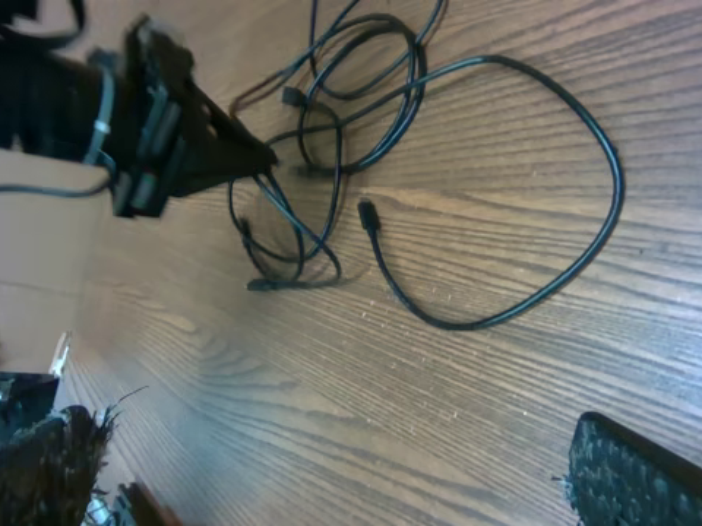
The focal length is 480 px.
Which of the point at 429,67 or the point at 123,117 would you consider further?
the point at 429,67

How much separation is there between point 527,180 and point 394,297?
0.12 m

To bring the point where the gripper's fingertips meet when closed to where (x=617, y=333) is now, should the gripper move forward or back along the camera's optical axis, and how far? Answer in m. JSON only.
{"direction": "forward", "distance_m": 0.132}

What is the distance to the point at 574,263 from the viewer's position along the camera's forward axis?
0.812ft

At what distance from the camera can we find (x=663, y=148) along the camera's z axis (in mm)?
228

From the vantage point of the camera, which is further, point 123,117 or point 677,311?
point 123,117

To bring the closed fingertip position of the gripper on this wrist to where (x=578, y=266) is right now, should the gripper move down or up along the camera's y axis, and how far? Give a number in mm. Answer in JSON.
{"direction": "up", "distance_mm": 32}

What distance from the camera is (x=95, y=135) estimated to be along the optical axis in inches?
9.89

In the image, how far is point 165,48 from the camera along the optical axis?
0.27 metres

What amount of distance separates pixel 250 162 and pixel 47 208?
66.0cm

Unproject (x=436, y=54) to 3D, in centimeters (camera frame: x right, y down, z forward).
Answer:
(6.2, -15.1, 34.3)

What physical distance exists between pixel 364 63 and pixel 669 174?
25.7cm

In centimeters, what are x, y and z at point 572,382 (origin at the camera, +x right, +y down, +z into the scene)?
(11.0, 5.9, 23.8)

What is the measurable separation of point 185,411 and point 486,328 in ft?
1.19

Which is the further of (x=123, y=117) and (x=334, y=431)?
(x=334, y=431)

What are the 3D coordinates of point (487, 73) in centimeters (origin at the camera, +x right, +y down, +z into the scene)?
(8.9, -12.3, 30.9)

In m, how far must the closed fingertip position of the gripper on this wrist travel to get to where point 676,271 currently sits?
0.19

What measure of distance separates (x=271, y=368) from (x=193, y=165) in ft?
0.65

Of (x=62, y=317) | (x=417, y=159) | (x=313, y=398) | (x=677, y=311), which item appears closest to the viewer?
(x=677, y=311)

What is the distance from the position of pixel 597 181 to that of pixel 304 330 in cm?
23.9

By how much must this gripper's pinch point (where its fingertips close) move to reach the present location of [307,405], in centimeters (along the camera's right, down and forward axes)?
(-3.2, 7.7, 27.4)

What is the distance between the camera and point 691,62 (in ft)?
0.74

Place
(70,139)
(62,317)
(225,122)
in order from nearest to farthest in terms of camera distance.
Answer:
(70,139) → (225,122) → (62,317)

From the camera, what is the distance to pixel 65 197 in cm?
81.8

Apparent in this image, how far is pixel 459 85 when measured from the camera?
1.058 ft

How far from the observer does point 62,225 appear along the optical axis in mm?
820

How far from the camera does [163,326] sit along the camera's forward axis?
1.908 ft
